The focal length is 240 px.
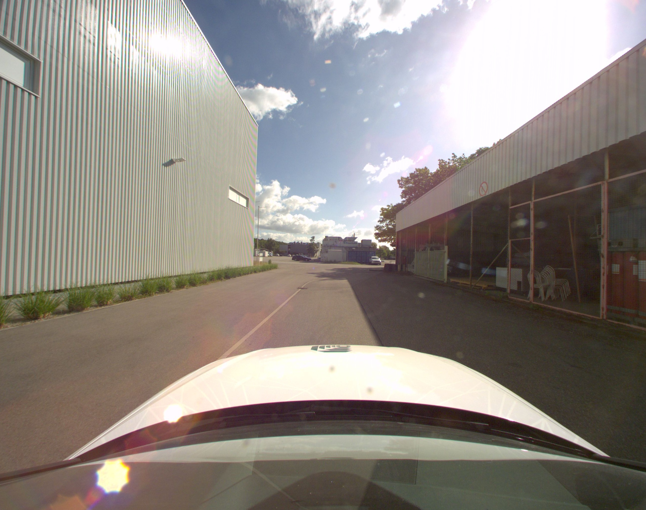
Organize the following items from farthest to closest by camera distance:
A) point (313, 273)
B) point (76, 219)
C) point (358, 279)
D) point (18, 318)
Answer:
point (313, 273) → point (358, 279) → point (76, 219) → point (18, 318)

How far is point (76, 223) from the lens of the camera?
784 cm

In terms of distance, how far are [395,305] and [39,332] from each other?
7956 millimetres

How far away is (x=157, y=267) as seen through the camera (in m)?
11.5

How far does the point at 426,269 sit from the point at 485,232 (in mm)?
11510

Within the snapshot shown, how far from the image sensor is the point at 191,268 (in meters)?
14.2

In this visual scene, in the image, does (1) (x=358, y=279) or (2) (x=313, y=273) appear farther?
(2) (x=313, y=273)

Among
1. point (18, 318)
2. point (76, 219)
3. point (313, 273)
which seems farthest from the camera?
point (313, 273)

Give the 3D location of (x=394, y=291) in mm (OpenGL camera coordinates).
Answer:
(2886, -1608, -10364)

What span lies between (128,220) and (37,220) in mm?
3059

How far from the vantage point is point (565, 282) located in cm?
803

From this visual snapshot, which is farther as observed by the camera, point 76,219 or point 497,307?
point 76,219

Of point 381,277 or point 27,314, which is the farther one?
point 381,277

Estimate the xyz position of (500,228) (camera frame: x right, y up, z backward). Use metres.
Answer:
(16.81, 2.36, -23.46)

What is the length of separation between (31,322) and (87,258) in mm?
4213

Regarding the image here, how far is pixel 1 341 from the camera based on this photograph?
3959mm

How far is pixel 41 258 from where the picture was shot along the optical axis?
693 cm

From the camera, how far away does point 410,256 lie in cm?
2386

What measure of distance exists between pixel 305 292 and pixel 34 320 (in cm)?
756

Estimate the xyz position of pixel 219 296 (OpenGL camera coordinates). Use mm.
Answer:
(-3880, -1517, -8691)

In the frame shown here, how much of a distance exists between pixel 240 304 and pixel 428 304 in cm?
592

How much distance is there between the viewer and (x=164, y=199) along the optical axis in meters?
11.8

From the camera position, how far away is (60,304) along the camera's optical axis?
17.4ft
